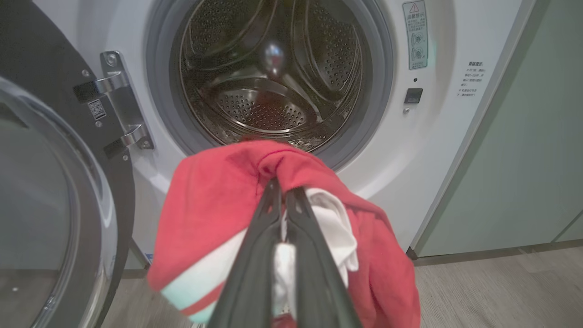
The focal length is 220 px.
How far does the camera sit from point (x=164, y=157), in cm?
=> ~35.0 centimetres
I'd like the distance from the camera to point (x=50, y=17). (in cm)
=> ~22.2 centimetres
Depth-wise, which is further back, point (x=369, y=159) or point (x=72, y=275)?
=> point (x=369, y=159)
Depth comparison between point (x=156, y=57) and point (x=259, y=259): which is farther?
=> point (x=156, y=57)
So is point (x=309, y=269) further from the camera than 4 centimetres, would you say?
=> yes
